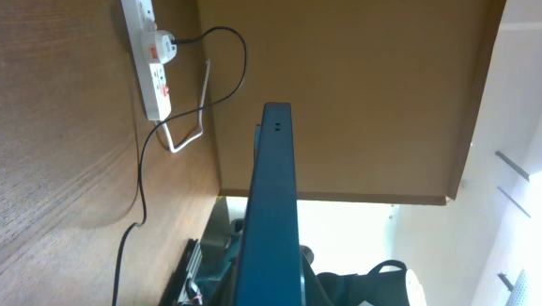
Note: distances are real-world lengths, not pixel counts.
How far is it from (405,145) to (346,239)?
2.294m

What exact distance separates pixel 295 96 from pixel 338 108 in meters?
0.135

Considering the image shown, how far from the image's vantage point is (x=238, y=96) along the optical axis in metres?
0.939

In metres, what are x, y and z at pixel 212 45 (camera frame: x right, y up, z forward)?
(-0.168, 0.310, 0.885)

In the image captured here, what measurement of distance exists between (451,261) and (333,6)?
3.110 meters

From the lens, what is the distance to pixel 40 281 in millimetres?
319

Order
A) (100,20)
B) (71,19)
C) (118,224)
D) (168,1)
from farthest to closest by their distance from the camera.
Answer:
(168,1) > (118,224) > (100,20) > (71,19)

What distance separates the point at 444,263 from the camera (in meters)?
3.011

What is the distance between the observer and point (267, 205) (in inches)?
3.67

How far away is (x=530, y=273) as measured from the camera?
2387 millimetres

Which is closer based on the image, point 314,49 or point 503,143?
point 314,49

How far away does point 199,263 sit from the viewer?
75.9 centimetres

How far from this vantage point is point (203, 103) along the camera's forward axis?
0.870 m

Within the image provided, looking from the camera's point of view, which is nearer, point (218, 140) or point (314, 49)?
point (314, 49)

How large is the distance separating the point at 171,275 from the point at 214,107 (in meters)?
0.514

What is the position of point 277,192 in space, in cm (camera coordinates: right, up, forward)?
(0.2, -1.3, 9.9)

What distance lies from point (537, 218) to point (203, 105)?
8.620 feet

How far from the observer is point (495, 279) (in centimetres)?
299.2

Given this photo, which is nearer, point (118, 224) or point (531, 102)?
point (118, 224)

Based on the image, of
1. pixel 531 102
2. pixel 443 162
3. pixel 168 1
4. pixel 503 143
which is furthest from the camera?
pixel 503 143

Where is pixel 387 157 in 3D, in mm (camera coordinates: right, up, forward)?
(372, -15, 964)

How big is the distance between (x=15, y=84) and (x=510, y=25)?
275.3cm

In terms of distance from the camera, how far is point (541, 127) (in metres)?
2.349
